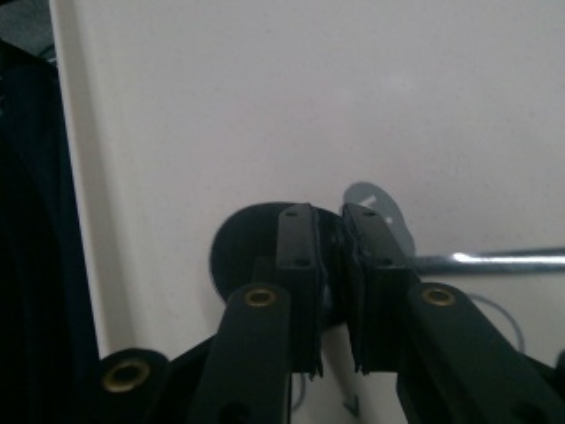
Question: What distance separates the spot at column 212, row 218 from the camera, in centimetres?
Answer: 12.8

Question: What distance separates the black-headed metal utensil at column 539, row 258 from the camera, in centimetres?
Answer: 10.6

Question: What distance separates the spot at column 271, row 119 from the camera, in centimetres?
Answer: 14.0

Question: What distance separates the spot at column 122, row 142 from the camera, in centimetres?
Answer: 14.7

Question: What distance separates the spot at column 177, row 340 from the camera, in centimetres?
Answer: 11.4

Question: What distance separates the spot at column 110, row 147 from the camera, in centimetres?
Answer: 14.7

